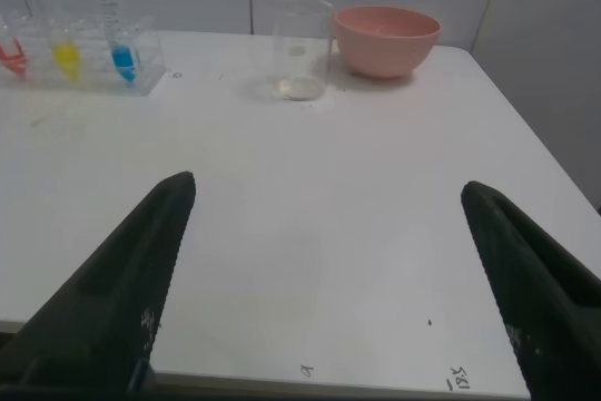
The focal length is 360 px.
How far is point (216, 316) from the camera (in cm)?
24.0
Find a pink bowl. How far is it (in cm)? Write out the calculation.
Position in the image: (385, 45)
Edges: (337, 41), (435, 41)
Apparent size = 435 - 337 = 98 px
True size ≈ 12.7 cm
Distance = focal length * true size / apparent size = 360 * 12.7 / 98 = 46.7 cm
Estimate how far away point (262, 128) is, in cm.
41.5
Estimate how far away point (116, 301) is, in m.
0.073
